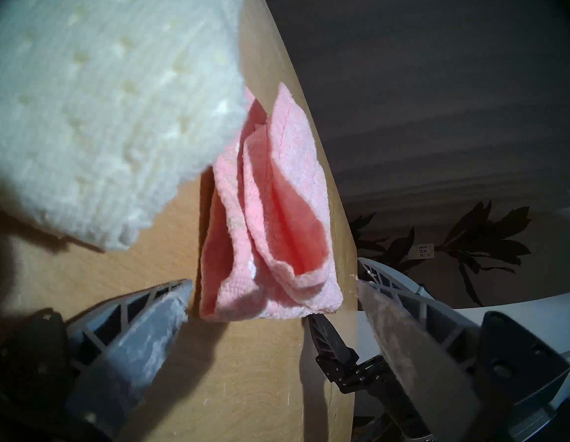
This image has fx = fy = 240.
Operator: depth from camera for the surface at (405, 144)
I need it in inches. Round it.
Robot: The z-distance from the camera to the surface at (405, 144) is 40 inches.
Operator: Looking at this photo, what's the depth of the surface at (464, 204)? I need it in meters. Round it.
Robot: The range from the camera to the surface at (464, 204) is 1.23 meters.
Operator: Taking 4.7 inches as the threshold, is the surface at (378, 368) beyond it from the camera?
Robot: Yep
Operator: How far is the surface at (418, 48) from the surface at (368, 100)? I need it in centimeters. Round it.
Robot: In the real scene, the surface at (418, 48) and the surface at (368, 100) are separated by 25 centimeters, point to point.
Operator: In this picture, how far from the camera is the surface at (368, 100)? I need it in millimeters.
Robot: From where the picture was taken, the surface at (368, 100) is about 879 millimeters away.
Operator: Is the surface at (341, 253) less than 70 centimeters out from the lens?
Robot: Yep
